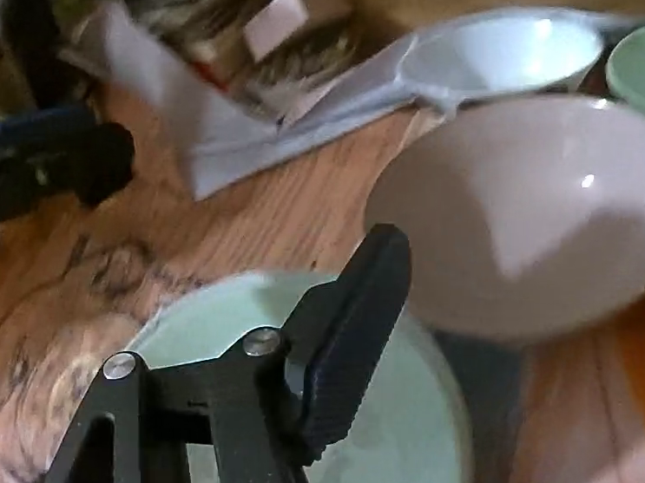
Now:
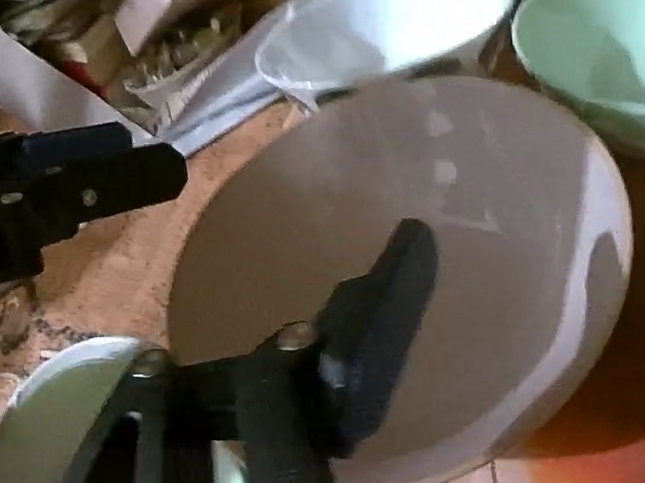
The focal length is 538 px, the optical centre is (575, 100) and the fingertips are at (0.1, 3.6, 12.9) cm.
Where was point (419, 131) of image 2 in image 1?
[545, 132]
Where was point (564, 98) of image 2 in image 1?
out of view
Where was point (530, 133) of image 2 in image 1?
[629, 135]
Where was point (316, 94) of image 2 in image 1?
[459, 101]
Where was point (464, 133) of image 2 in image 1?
[579, 135]
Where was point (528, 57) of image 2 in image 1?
[619, 85]
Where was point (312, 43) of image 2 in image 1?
[435, 66]
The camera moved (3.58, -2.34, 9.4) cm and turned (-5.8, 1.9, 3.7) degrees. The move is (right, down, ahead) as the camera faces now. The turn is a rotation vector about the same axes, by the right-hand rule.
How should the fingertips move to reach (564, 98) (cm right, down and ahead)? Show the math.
Same point in image 1: out of view, so can't triangulate
Depth ~ 20.2 cm
Right of the camera = (x - centre x) * depth / focal length = (564 - 575) * 20.2 / 538 = -0.4 cm
Down from the camera = (y - centre y) * depth / focal length = (98 - 100) * 20.2 / 538 = -0.1 cm
From the fingertips = (right, down, depth) - fingertips = (-0.4, -0.1, 20.2) - (0.1, 3.6, 12.9) = (-0.5, -3.7, 7.3) cm
Between the fingers? no
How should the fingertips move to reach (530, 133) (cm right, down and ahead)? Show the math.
Same point in image 1: (629, 135)
Lens distortion: small
Corrected for the turn = (629, 135) rotated by (5.8, -1.9, -3.7) degrees = (611, 78)
Disparity in x = 611 - 530 = 81 px
Pixels from centre = 611 - 575 = 36 px
Depth = (focal length * move right - pixels from centre * move ahead) / disparity = (538 * 3.58 - 36 * 9.4) / 81 = (1926.04 - 338.4) / 81 = 1587.64 / 81 = 19.6 cm
Right of the camera = (x - centre x) * depth / focal length = (530 - 575) * 19.6 / 538 = -1.6 cm
Down from the camera = (y - centre y) * depth / focal length = (133 - 100) * 19.6 / 538 = 1.2 cm
From the fingertips = (right, down, depth) - fingertips = (-1.6, 1.2, 19.6) - (0.1, 3.6, 12.9) = (-1.7, -2.4, 6.7) cm
Between the fingers? no
